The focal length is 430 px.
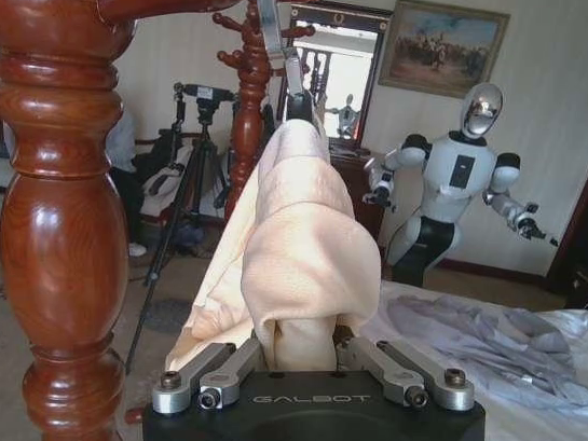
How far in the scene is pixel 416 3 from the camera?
3.13 meters

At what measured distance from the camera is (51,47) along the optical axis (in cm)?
21.9

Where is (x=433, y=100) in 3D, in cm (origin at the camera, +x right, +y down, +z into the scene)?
(106.4, -91.6, 333.4)

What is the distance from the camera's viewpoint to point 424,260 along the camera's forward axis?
2.34 metres

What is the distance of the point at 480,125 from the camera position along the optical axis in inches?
70.52

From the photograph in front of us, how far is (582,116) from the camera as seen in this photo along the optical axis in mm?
3311

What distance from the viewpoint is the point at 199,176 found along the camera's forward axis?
1978mm

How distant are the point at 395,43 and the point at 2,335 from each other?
10.183 feet

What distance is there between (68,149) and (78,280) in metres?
0.08

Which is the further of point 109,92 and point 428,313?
point 428,313

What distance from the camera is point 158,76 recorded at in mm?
3333

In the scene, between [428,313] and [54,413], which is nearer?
[54,413]

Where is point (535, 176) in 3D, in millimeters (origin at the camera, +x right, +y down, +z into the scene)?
(1924, -350, 3467)

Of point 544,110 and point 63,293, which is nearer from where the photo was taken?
point 63,293

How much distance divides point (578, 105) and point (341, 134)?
5.812 feet

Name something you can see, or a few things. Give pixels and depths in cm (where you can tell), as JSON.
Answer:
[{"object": "tripod", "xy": [186, 178], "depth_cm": 191.7}, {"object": "wooden coat stand", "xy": [60, 220], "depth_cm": 24.7}, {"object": "clothes", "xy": [296, 243]}]

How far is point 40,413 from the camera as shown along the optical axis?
288mm

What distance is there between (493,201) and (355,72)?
159.8 centimetres
